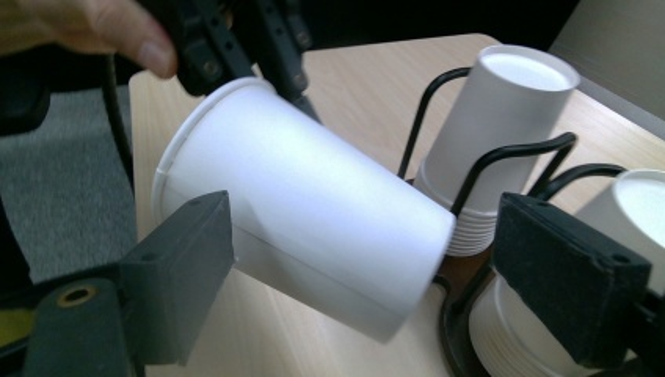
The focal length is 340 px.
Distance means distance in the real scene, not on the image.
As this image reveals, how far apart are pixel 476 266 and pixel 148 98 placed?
0.40 m

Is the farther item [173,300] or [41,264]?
[41,264]

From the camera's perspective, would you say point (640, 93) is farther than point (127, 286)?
Yes

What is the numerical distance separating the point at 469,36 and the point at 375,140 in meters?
0.38

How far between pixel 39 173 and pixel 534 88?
1.40 metres

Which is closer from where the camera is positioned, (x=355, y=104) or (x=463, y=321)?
(x=463, y=321)

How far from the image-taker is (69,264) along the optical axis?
35.09 inches

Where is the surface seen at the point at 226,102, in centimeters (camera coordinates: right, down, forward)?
(-3.7, -3.0, 11.8)

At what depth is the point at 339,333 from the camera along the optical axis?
0.23 meters

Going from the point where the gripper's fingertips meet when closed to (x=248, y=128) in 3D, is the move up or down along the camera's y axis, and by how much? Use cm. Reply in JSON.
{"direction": "up", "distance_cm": 2.7}

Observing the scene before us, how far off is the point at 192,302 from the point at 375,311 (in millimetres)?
66

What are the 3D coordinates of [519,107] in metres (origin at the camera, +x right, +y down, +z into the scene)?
(0.100, -0.043, 0.180)

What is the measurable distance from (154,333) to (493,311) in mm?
187

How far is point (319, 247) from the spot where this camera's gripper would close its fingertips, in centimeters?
1.8

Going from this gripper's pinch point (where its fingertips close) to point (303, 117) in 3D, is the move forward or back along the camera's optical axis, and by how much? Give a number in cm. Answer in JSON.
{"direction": "forward", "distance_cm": 1.9}

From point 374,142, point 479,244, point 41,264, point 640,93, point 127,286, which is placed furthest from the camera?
point 640,93

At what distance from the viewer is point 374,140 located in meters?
0.38

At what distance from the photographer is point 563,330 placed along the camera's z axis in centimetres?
6.9

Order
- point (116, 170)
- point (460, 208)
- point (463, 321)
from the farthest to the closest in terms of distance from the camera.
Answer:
1. point (116, 170)
2. point (463, 321)
3. point (460, 208)

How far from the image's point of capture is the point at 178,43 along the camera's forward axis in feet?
0.41

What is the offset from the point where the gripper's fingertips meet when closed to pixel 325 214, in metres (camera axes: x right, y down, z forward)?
(-0.011, 0.002, 0.001)

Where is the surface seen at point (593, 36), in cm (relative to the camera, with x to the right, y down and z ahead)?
(109.2, -63.0, 141.2)

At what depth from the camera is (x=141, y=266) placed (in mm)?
61

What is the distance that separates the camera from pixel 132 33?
11.9cm

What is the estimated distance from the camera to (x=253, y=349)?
0.715 feet

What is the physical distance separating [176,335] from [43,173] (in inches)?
54.11

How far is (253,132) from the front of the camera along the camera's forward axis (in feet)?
0.38
